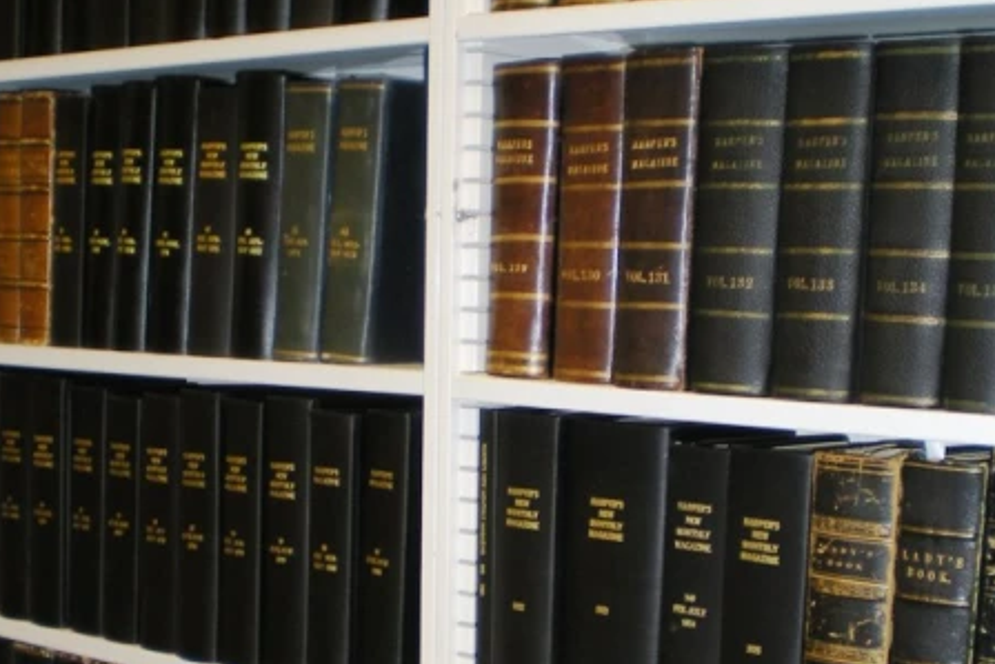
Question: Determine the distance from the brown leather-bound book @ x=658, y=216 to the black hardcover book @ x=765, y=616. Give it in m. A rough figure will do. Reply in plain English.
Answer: Roughly 0.3 metres.

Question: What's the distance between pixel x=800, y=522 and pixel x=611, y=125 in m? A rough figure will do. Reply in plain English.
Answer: Best guess: 0.3 metres.

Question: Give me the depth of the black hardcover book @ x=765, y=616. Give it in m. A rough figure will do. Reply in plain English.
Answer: 1.6 metres from the camera.

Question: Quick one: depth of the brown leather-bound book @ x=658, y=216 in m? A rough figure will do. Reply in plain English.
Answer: It's 1.6 metres away.

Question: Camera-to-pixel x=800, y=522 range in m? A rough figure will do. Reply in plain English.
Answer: 1.6 metres from the camera.

